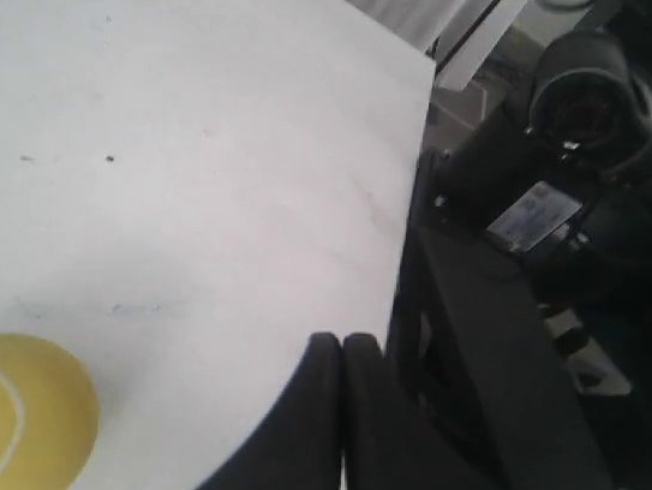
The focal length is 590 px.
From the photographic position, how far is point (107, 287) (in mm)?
275

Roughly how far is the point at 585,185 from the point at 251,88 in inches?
9.53

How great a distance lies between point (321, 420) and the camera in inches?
3.34

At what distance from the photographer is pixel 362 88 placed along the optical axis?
51.4cm

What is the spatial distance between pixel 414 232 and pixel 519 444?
16.6 cm

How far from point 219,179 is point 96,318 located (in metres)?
0.12

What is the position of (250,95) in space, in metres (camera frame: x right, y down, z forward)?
(-0.055, -0.109, 0.427)

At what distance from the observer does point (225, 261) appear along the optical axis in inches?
12.54

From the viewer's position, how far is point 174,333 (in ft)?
0.91

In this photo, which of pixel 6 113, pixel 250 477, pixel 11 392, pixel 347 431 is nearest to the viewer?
pixel 250 477

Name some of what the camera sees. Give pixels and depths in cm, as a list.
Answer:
- ball (12, 428): 17.2 cm

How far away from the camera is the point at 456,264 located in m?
0.43

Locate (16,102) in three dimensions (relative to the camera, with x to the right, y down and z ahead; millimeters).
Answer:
(-166, -76, 318)

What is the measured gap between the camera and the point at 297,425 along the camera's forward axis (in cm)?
8.3

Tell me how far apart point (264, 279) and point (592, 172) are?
21.7cm

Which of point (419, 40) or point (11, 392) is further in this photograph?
point (419, 40)

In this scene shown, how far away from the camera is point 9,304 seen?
248mm

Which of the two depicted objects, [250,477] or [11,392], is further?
[11,392]
